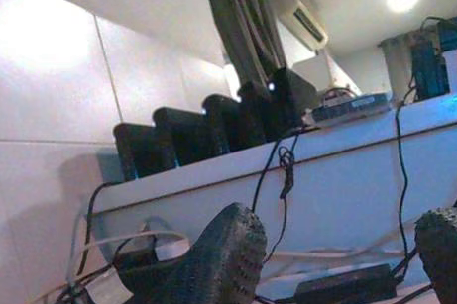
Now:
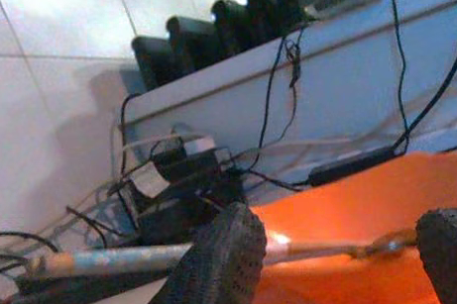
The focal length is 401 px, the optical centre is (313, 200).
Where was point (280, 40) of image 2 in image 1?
[273, 143]
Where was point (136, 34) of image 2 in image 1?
[121, 120]
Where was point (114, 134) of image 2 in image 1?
[78, 225]
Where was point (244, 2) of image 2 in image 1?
[238, 100]
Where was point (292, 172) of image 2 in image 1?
[277, 283]
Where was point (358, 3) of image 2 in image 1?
[359, 116]
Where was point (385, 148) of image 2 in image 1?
[381, 266]
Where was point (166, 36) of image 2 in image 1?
[152, 125]
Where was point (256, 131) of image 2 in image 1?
hidden
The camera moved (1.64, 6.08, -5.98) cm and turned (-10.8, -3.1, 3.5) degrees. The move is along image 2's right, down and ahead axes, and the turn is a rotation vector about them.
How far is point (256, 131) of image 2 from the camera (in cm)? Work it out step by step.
In image 1: hidden, so can't triangulate
Estimated depth ≈ 66.9 cm
